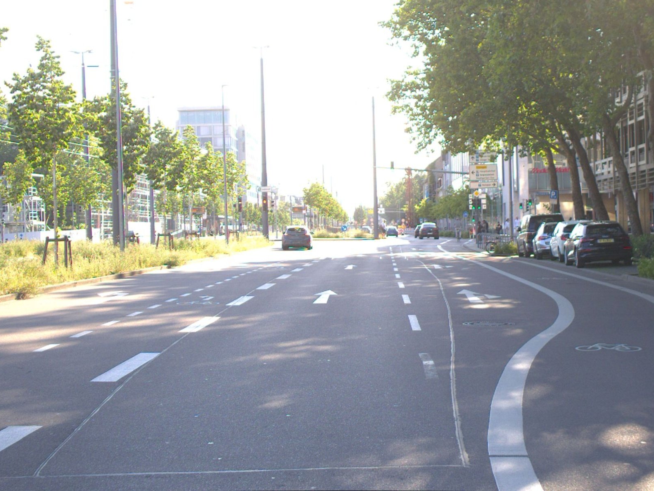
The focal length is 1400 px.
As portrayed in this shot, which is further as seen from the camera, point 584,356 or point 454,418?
point 584,356

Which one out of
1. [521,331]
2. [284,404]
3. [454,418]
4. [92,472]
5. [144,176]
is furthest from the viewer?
[144,176]

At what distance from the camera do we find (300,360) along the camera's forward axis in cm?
1594

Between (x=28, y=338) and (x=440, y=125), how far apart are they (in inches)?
2329

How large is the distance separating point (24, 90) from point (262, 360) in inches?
864

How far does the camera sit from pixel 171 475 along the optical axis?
8.69 meters

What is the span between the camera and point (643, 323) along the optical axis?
68.1 feet

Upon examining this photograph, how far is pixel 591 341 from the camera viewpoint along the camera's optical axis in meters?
18.0

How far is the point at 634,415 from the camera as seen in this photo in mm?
11266

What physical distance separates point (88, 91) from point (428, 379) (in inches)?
949

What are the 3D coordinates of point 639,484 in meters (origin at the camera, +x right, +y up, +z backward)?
(1.85, -1.41, -8.30)

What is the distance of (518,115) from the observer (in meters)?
57.1

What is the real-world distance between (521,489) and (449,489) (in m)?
0.43

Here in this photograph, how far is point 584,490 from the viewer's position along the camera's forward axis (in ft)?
26.9

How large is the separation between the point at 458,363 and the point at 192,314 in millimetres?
8705

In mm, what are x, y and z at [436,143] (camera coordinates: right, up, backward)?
(6150, 5676, -78508)

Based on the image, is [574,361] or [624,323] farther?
[624,323]

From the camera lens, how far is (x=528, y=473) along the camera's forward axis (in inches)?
343

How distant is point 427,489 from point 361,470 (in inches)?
32.7

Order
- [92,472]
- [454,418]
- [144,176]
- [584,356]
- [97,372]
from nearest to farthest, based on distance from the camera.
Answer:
[92,472] < [454,418] < [97,372] < [584,356] < [144,176]

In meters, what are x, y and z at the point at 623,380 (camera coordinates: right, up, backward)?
(2.91, -1.32, -13.73)

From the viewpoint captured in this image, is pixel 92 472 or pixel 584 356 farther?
pixel 584 356

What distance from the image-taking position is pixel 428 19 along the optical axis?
224 feet
